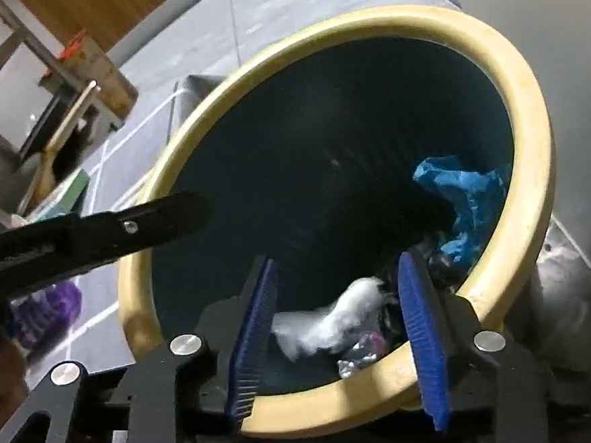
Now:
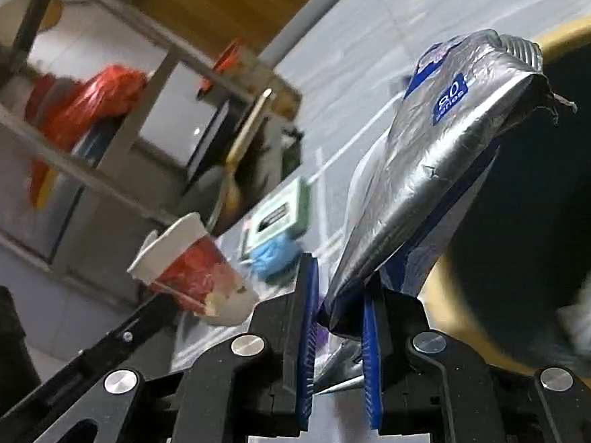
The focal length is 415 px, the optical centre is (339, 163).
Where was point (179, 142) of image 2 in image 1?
[13, 125]
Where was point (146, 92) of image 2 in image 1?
out of view
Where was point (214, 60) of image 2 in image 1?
[62, 47]
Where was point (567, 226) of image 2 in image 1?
[322, 239]
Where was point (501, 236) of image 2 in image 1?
[228, 238]
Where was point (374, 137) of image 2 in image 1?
[147, 131]
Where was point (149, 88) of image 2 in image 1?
out of view
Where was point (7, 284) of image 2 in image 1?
out of view
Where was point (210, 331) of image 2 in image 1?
out of view
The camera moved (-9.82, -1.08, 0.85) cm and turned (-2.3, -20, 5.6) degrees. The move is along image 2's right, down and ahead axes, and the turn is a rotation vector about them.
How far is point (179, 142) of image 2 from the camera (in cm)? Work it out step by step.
In image 1: (13, 125)
Lens distortion: too large to triangulate
Depth by eye ≈ 133.9 cm
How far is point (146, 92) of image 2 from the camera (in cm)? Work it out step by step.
In image 1: out of view, so can't triangulate
Depth by eye ≈ 82.4 cm
